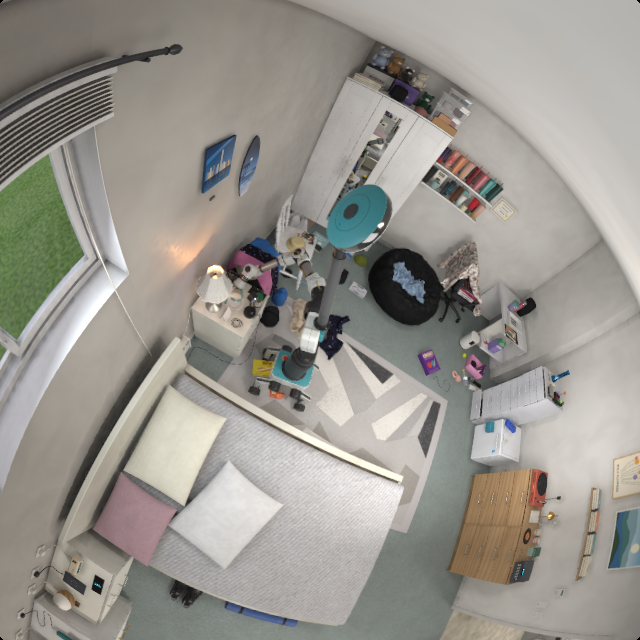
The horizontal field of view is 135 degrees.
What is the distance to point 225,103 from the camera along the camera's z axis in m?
0.818

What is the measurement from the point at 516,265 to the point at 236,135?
376.5 cm

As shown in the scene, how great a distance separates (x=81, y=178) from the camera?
53.7cm

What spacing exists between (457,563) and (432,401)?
6.501 ft

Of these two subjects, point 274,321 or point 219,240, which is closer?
point 219,240

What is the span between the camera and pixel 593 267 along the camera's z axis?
84.99 inches

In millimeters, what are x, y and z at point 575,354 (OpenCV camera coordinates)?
(3117, 421, 2250)

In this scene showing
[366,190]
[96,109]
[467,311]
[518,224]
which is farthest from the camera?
[467,311]

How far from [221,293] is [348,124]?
2067 millimetres

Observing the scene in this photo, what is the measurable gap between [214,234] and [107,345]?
0.958 metres

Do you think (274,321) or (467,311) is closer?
(274,321)

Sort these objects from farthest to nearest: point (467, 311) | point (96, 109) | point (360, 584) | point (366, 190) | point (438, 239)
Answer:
point (467, 311), point (438, 239), point (360, 584), point (366, 190), point (96, 109)

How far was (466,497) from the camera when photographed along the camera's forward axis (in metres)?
2.384

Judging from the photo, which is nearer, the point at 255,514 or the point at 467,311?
the point at 255,514

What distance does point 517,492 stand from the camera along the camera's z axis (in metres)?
1.811

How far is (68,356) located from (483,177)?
358.1cm

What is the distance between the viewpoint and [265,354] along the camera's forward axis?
7.333 feet

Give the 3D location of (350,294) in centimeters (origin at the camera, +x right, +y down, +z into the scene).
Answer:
(34.9, -29.2, 308.2)

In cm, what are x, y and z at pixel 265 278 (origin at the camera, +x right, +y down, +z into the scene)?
(-43.5, -33.1, 211.8)

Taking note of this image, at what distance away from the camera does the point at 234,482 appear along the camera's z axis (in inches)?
54.36

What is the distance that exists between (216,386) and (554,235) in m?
4.150

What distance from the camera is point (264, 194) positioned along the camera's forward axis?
6.782 feet

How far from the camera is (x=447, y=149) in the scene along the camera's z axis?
2245 mm
